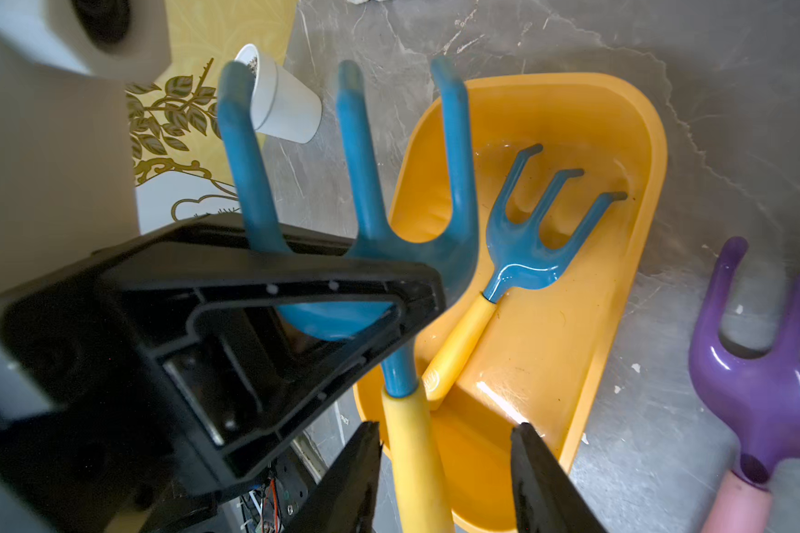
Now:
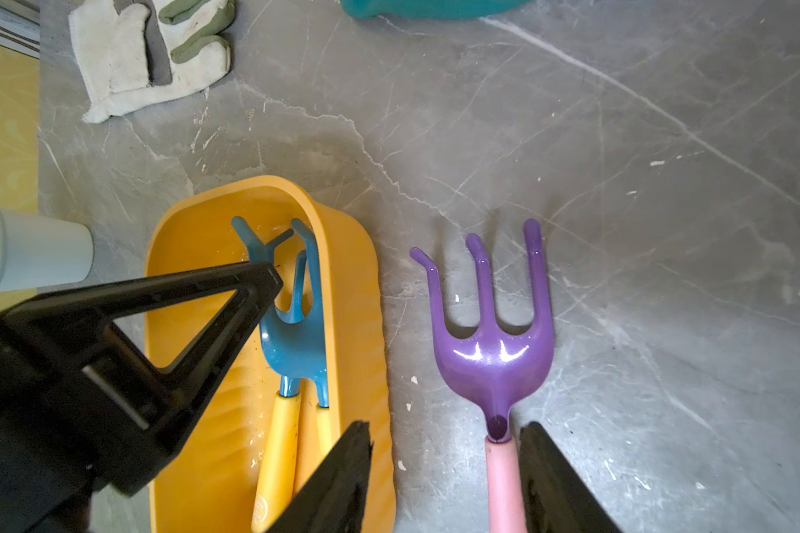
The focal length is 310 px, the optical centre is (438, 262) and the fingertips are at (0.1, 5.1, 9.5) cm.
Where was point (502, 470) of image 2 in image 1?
[747, 514]
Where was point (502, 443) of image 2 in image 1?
[759, 489]
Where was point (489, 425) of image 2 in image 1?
[744, 461]
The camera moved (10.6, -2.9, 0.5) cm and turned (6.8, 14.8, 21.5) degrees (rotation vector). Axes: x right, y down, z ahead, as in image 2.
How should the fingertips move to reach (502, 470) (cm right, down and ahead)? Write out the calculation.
Match in image 1: (747, 514)
Lens distortion: small
With the camera's turn undone = (747, 514) rotated by (-6.8, -14.8, -21.5) degrees = (695, 412)
Disparity in x = 695 - 502 = 193 px
Pixels from centre = 695 - 438 = 257 px
Depth = (focal length × move right - pixels from centre × move ahead) / disparity = (310 × 10.6 - 257 × 0.5) / 193 = (3286 - 128.5) / 193 = 3157.5 / 193 = 16.4 cm
Right of the camera ≈ 3.4 cm
Down from the camera ≈ 10.3 cm
Offset = (right, down, depth) - fingertips = (3.4, 10.3, 16.4) - (0.1, 5.1, 9.5) = (3.3, 5.2, 6.9) cm
If I closed now, would that point be between the fingertips? no
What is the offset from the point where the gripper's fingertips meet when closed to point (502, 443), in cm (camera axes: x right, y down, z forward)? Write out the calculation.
Match in image 1: (759, 489)
Lens distortion: small
With the camera's turn undone = (759, 489) rotated by (-6.8, -14.8, -21.5) degrees = (693, 387)
Disparity in x = 693 - 502 = 191 px
Pixels from centre = 693 - 438 = 255 px
Depth = (focal length × move right - pixels from centre × move ahead) / disparity = (310 × 10.6 - 255 × 0.5) / 191 = (3286 - 127.5) / 191 = 3158.5 / 191 = 16.5 cm
Right of the camera ≈ 3.4 cm
Down from the camera ≈ 9.0 cm
Offset = (right, down, depth) - fingertips = (3.4, 9.0, 16.5) - (0.1, 5.1, 9.5) = (3.3, 3.9, 7.0) cm
If I closed now, would that point be between the fingertips? no
